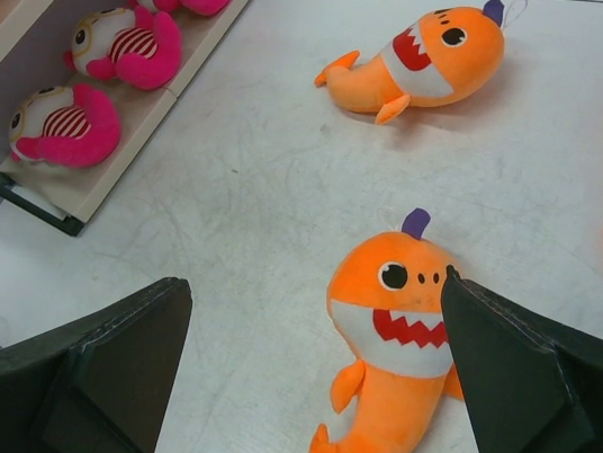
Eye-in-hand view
[request] how far the spot at (582, 169) from the spot at (201, 336)
Measure in cm.
[reply] 43.3cm.
[request] Less than 20cm between the lens and the spot at (582, 169)? Write 1 for yes and 0 for no.
[reply] 0
[request] How far back from the lens is the spot at (279, 192), in cm?
[reply] 54.4cm.
[request] What's the distance to the spot at (201, 336) from the camera position, in cm?
[reply] 49.5cm.
